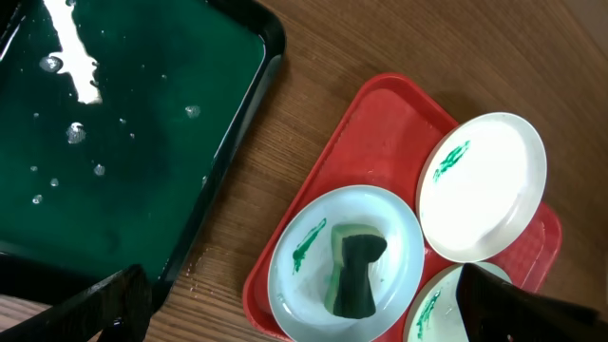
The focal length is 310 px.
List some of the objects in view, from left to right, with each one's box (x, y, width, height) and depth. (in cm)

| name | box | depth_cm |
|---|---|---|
| black tray | [0, 0, 286, 311] | 23.5 |
| red tray | [243, 74, 318, 267] | 34.0 |
| white plate | [268, 185, 156, 157] | 32.4 |
| green sponge | [325, 224, 62, 95] | 31.4 |
| white plate | [404, 262, 107, 80] | 40.1 |
| white plate | [417, 113, 129, 149] | 39.3 |

